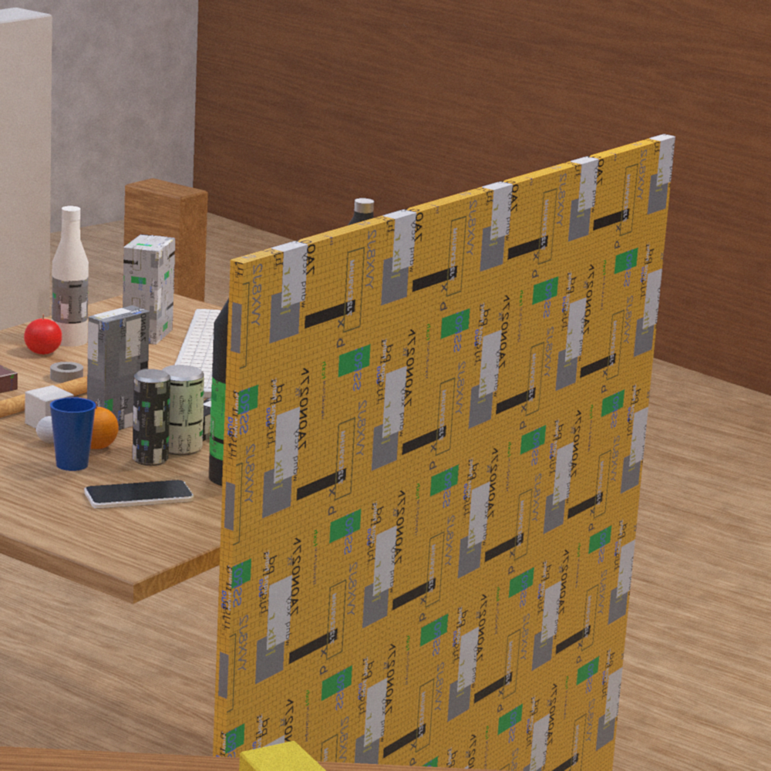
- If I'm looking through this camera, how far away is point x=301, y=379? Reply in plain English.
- Point x=301, y=379 has a depth from the camera of 9.2 ft.
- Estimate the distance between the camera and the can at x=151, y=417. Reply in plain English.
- The can at x=151, y=417 sits 10.8 ft from the camera.
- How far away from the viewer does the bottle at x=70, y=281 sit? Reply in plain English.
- The camera depth at the bottle at x=70, y=281 is 12.4 ft.
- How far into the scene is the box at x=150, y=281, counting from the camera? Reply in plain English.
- The box at x=150, y=281 appears at a camera distance of 12.5 ft.
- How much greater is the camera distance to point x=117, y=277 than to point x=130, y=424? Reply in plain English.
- The range offset of point x=117, y=277 beyond point x=130, y=424 is 11.0 ft.
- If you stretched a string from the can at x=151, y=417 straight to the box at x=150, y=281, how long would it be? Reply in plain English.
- The 3D distance between the can at x=151, y=417 and the box at x=150, y=281 comes to 1.9 ft.
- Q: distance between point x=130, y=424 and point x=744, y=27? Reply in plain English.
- From point x=130, y=424 to point x=744, y=27 it is 9.8 ft.
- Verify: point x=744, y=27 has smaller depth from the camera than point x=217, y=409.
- No
